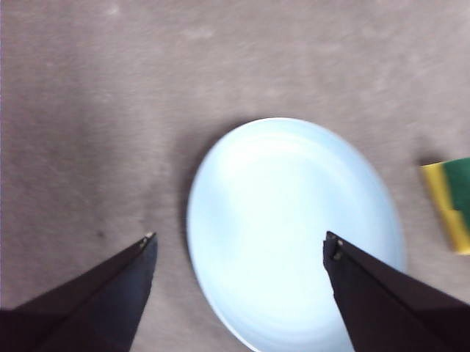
Q: How far is the sponge seen at (448, 179) from the end effector fingertips?
A: approximately 33.2 centimetres
Q: how much further does the gripper need to advance to be level with the plate seen at (281, 181)
A: approximately 17.9 centimetres
Q: Need the left-right offset of the plate seen at (281, 181) wrt the fingertips.
A: right by 3.9 centimetres
